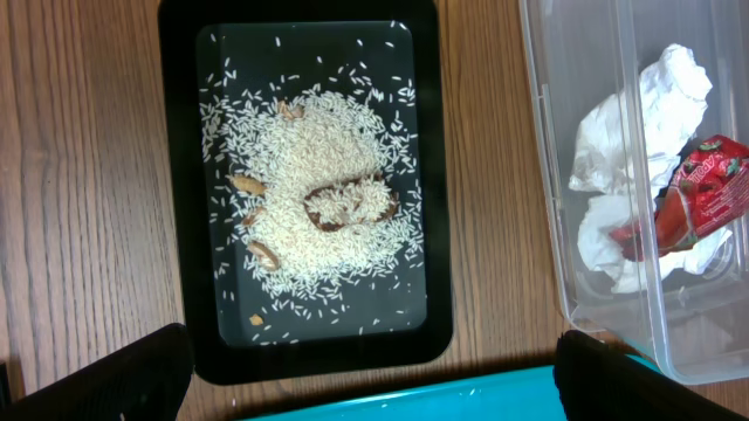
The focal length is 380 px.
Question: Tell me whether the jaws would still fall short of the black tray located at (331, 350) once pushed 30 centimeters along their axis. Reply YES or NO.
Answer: NO

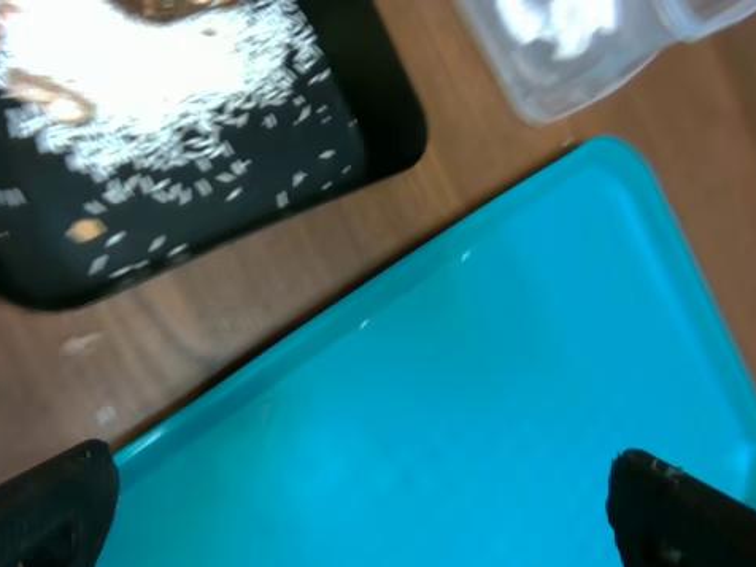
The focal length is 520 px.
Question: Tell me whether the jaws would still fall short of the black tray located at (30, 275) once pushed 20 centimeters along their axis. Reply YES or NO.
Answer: NO

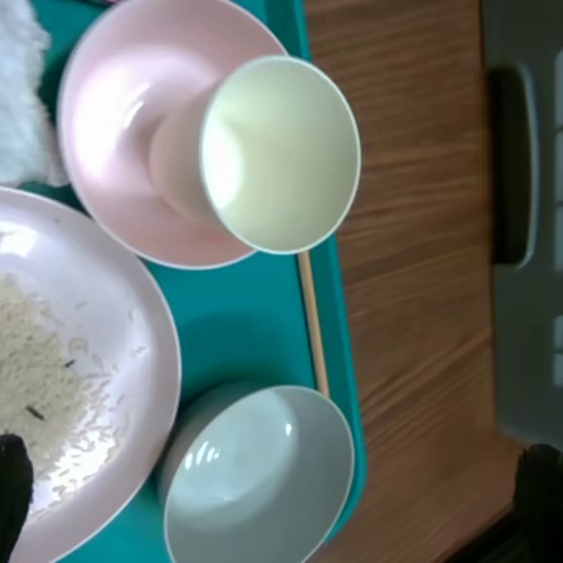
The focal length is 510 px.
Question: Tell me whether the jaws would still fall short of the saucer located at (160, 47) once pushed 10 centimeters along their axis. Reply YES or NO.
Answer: YES

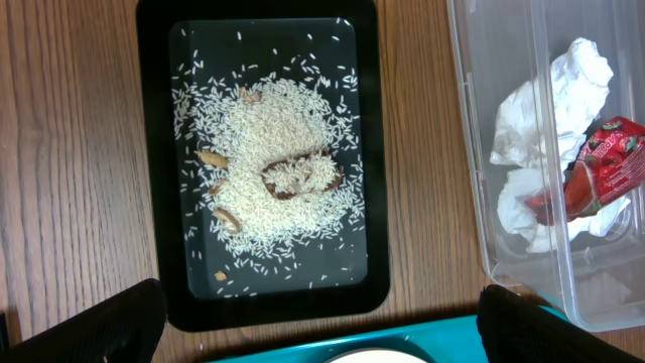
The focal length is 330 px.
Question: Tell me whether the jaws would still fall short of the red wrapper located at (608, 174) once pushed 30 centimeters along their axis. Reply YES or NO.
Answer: NO

